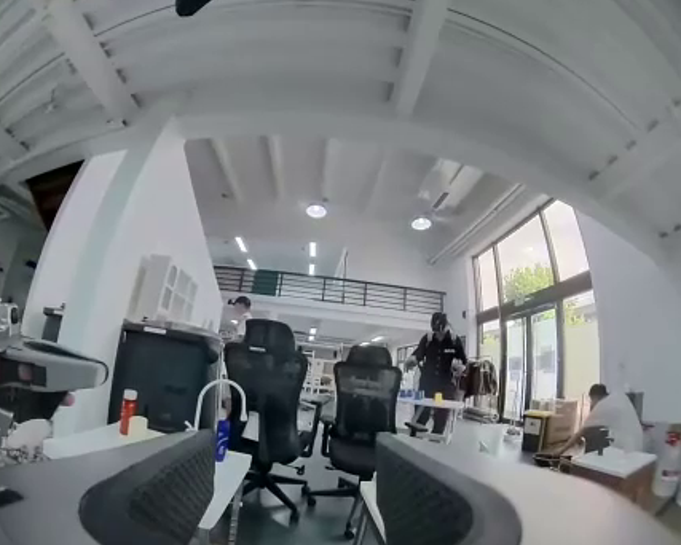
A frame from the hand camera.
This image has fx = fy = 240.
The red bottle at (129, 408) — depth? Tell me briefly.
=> Close to 70 centimetres.
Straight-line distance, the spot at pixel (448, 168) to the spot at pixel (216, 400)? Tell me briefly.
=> That's roughly 611 centimetres.
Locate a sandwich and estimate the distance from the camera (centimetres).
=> I can't tell, because I don't see any sandwich.
